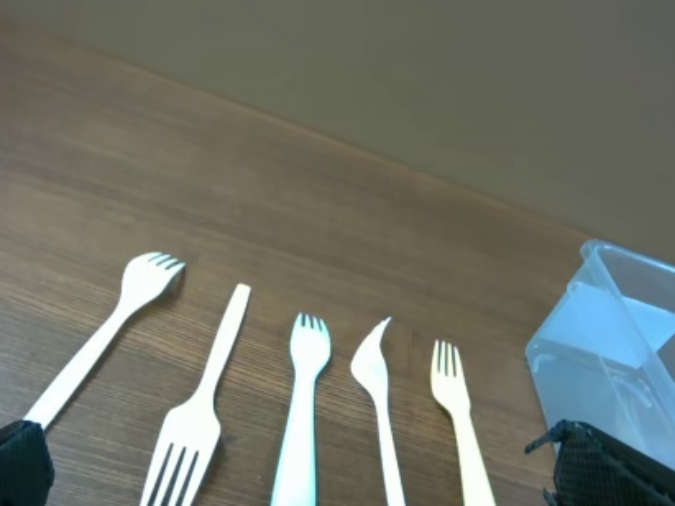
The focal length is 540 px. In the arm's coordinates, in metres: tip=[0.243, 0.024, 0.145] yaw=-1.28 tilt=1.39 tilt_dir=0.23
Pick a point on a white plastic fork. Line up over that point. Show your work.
White plastic fork: pixel (151, 268)
Going straight down, the gripper lands: below the image
Gap right in the image ≈ -0.054 m
Gap up in the image ≈ 0.208 m
Image right, in the arm's axes = (cos(yaw), sin(yaw)) = (cos(-1.28), sin(-1.28)) = (0.287, -0.958)
Image up, in the arm's axes = (-sin(yaw), cos(yaw)) = (0.958, 0.287)
Move = gap right · image right + gap up · image up = -0.054 · (0.287, -0.958) + 0.208 · (0.958, 0.287) = (0.184, 0.111) m
Target = tip + move = (0.243, 0.024) + (0.184, 0.111) = (0.427, 0.135) m
Distance to move = √(0.184² + 0.111²) = 0.215 m
Lined up to begin with (within 0.02 m)? 0.215 ≥ 0.02, so no
